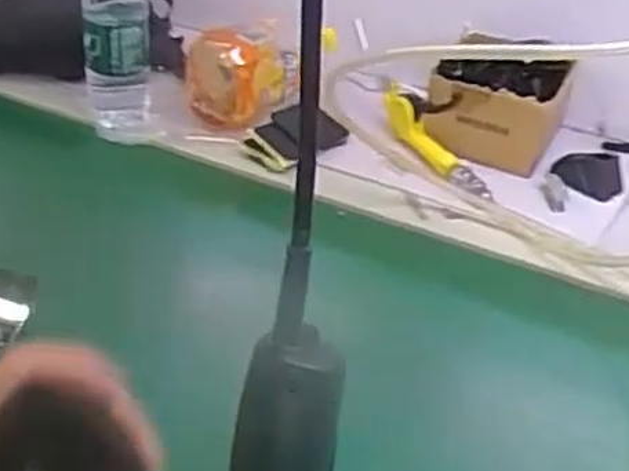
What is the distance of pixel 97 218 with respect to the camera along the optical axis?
0.86 meters

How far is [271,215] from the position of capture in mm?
806

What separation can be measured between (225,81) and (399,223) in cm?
26.7

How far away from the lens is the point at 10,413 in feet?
1.06

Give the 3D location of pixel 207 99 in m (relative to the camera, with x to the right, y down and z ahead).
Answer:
(-0.113, -0.143, 0.921)

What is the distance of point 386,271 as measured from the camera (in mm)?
750

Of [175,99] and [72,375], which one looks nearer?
[72,375]

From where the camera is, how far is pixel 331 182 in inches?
33.81

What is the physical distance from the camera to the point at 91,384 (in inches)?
13.06

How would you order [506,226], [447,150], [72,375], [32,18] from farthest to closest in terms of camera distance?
[32,18], [447,150], [506,226], [72,375]

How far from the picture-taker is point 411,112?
2.976 feet

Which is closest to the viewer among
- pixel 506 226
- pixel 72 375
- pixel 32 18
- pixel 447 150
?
pixel 72 375

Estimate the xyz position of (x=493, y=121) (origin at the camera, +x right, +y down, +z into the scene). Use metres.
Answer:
(0.176, -0.112, 0.868)

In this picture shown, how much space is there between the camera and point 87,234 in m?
0.86

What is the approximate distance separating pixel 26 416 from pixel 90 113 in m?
0.63

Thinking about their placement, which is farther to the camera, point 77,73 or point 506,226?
point 77,73

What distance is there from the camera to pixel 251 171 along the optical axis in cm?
86.8

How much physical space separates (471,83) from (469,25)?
0.12m

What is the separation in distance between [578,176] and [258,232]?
1.063ft

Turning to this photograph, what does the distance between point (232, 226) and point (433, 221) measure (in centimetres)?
18.6

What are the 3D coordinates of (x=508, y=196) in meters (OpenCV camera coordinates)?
(0.194, -0.040, 0.889)

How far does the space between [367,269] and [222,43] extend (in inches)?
11.47

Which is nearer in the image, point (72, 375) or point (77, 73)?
point (72, 375)
